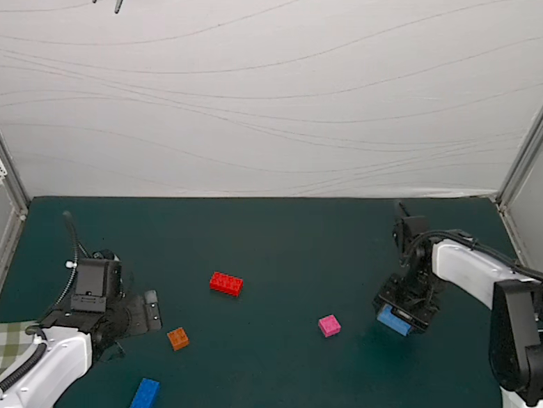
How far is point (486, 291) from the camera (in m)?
0.639
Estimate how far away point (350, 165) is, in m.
1.205
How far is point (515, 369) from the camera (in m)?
0.569
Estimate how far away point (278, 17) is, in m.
0.925
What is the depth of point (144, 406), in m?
0.887
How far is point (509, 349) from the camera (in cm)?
57.5
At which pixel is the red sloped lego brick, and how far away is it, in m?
(230, 284), 1.068 m
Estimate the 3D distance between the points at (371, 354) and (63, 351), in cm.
65.8
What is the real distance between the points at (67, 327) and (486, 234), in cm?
98.7
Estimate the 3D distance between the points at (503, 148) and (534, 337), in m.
0.736
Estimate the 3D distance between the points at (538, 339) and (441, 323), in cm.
35.5
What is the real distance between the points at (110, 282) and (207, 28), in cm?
52.1
